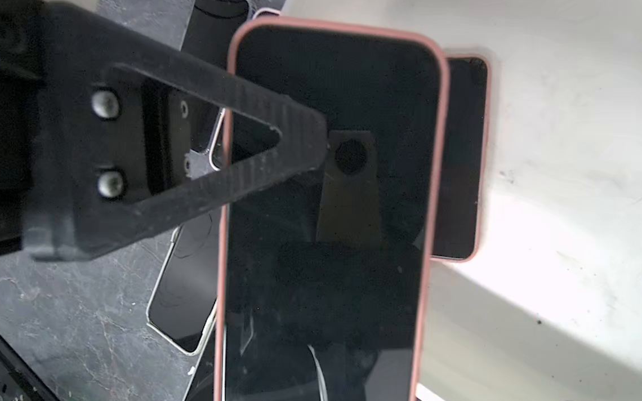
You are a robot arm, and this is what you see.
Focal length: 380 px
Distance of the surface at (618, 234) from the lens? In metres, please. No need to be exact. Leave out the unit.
0.24

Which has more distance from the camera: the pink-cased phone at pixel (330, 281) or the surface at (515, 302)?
surface at (515, 302)

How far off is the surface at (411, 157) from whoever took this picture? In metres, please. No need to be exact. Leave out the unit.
0.14

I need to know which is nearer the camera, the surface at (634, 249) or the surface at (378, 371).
surface at (378, 371)

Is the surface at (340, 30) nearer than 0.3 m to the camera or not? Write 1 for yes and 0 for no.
1

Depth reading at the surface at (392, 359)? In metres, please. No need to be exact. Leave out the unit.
0.15

